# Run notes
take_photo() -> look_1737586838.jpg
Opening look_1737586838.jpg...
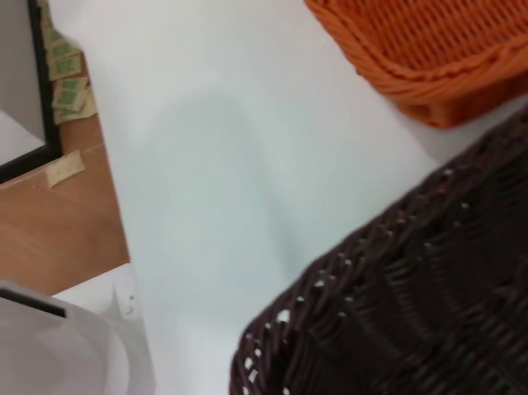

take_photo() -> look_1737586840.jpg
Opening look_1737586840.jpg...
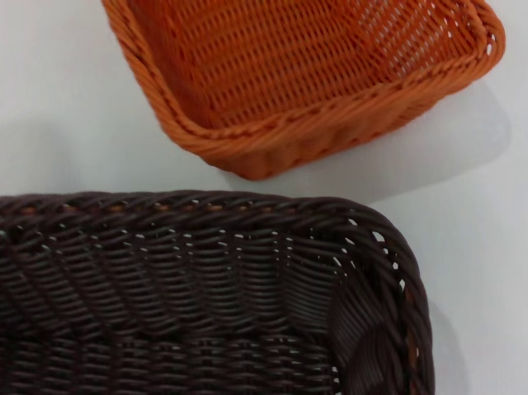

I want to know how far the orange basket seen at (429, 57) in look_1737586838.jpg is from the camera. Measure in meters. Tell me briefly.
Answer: The orange basket seen at (429, 57) in look_1737586838.jpg sits about 0.330 m away.
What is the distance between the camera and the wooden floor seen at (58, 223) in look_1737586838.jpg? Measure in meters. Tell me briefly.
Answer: 1.306 m, roughly.
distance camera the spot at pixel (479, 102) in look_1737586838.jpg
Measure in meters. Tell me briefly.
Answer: It's roughly 0.280 m from the lens.
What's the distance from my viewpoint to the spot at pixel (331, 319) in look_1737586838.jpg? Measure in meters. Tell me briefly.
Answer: 0.221 m, roughly.
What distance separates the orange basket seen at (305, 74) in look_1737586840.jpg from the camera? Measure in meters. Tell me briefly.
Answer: Its depth is about 0.369 m.
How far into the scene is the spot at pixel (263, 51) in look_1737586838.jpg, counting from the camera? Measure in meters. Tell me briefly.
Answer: Its depth is about 0.384 m.
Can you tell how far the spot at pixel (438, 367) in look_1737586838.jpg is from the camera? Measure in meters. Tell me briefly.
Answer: Somewhere near 0.261 m.
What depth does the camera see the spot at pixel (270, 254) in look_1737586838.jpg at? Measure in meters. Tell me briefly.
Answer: Estimated at 0.316 m.
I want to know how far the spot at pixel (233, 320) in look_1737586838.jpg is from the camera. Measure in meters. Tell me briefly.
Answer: 0.306 m.
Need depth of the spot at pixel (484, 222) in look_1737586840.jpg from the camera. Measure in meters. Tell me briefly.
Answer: The camera is 0.327 m from the spot at pixel (484, 222) in look_1737586840.jpg.
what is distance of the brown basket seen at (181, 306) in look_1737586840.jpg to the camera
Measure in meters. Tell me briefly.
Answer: Roughly 0.271 m from the viewpoint.
